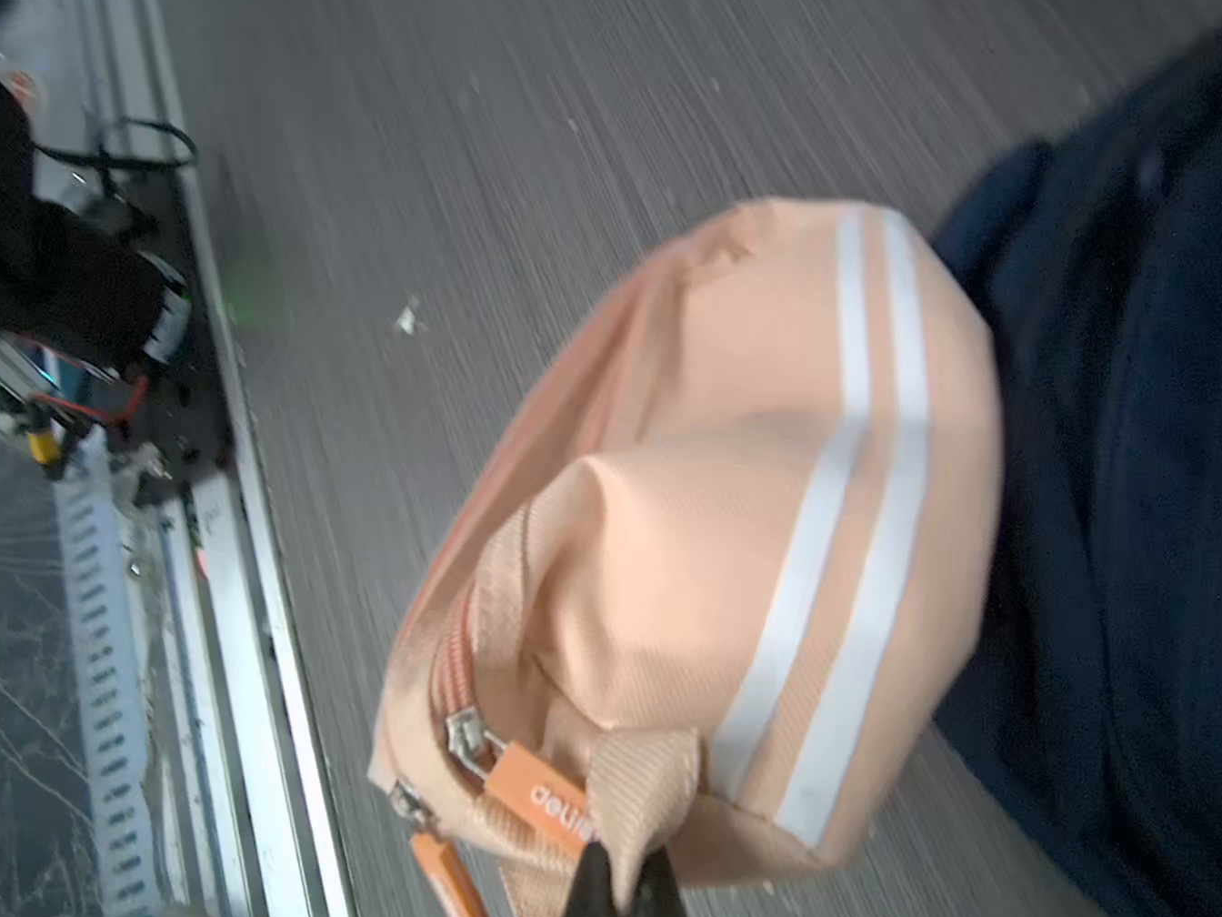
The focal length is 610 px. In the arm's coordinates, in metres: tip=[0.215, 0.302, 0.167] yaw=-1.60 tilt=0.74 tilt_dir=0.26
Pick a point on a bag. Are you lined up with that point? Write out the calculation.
Bag: at (688, 637)
Where the gripper would land if lowered straight down: (725, 746)
Error right in the image ~ 0.008 m, ignoring height (the point only appears left of the landing spot because of the viewpoint)
Error up in the image ~ 0.033 m
Image right, in the arm's axes = (cos(yaw), sin(yaw)) = (cos(-1.60), sin(-1.60)) = (-0.029, -1.000)
Image up, in the arm's axes = (-sin(yaw), cos(yaw)) = (1.000, -0.029)
Move = error right * image right + error up * image up = 0.008 * (-0.029, -1.000) + 0.033 * (1.000, -0.029) = (0.033, -0.009) m
Target = tip + move = (0.215, 0.302) + (0.033, -0.009) = (0.248, 0.293) m
Distance to move = sqrt(0.033**2 + (-0.009)**2) = 0.034 m
Lined up (within 0.02 m)? 0.034 >= 0.02, so no
